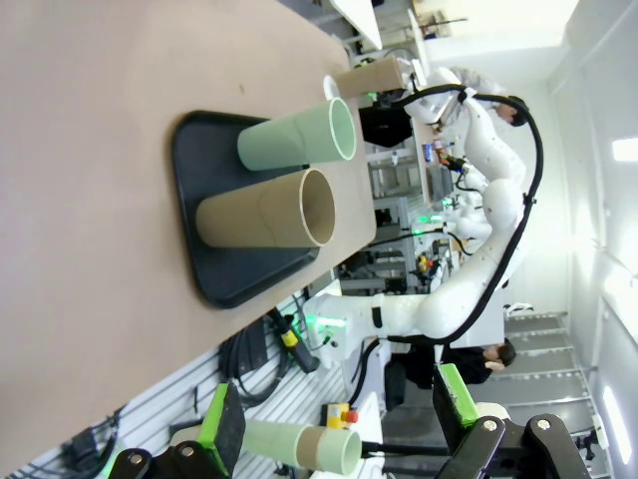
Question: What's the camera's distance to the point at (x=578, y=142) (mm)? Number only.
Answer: 3407

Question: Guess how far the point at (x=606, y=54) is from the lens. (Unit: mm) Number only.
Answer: 2261

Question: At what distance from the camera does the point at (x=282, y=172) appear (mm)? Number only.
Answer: 626

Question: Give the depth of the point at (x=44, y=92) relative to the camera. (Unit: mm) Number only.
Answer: 250

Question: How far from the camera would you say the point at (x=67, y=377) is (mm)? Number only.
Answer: 262

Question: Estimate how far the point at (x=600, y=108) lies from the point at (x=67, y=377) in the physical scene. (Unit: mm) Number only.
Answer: 4180

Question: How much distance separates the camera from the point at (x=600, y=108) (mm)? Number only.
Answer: 2672

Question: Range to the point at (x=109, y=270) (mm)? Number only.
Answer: 321

